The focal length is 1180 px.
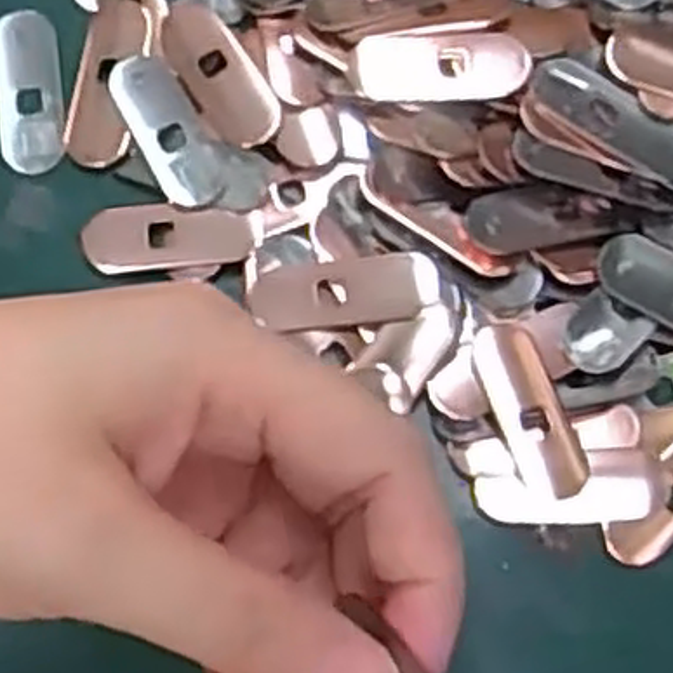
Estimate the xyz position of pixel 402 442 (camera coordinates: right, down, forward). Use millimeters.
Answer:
(11, 17, 189)

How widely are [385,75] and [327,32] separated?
0.021 metres

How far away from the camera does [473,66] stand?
1.096 ft

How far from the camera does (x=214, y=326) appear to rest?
190 mm

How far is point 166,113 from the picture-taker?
13.50 inches

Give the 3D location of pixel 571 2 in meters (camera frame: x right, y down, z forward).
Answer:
(0.067, -0.096, 0.348)

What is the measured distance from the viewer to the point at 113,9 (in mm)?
357

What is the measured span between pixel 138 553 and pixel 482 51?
20.8 cm

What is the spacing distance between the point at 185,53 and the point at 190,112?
0.058 ft

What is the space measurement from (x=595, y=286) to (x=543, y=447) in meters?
0.047

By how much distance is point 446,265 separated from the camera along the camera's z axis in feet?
1.071

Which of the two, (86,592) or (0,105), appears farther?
(0,105)

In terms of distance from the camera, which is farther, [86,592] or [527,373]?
[527,373]

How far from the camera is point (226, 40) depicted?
1.137 feet

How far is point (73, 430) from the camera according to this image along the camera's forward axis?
0.593ft

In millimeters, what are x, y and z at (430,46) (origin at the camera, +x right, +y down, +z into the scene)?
(26, -81, 337)

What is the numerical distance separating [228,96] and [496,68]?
0.076m

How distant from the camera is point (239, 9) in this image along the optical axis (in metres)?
0.354

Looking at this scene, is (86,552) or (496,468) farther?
(496,468)

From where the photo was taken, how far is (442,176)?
32.7 cm

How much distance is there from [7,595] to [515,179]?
194mm
